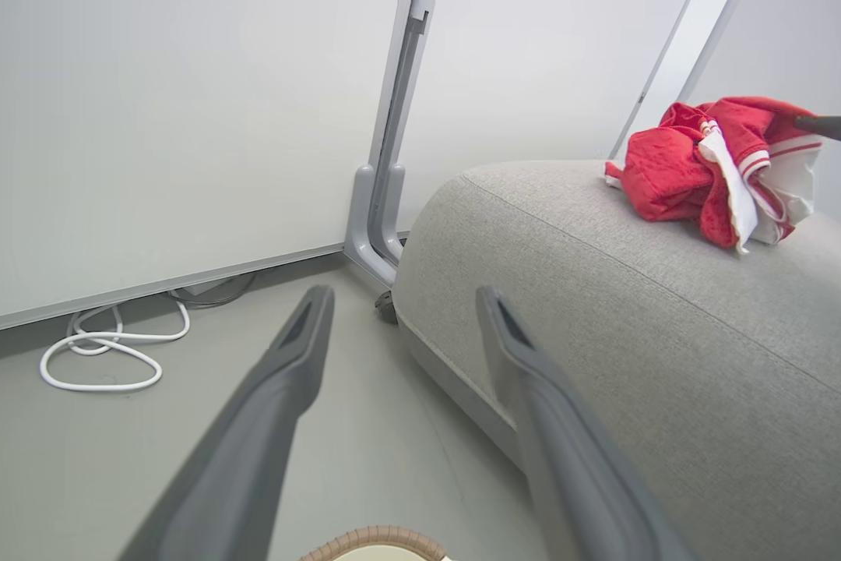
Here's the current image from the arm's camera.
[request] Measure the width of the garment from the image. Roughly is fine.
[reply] 18 cm
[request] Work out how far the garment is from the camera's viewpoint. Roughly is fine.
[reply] 34 cm
